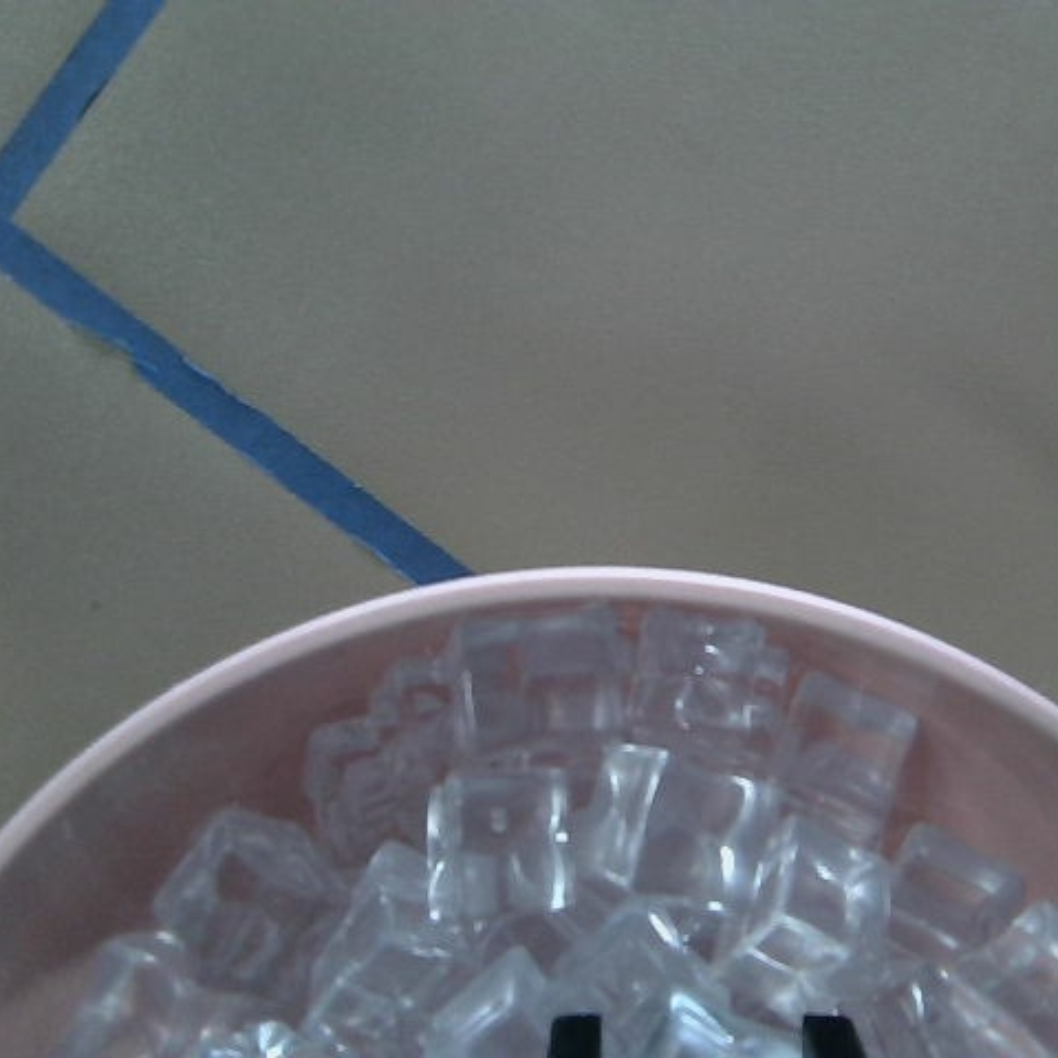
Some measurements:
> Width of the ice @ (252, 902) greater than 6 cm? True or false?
False.
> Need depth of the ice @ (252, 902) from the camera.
170 mm.
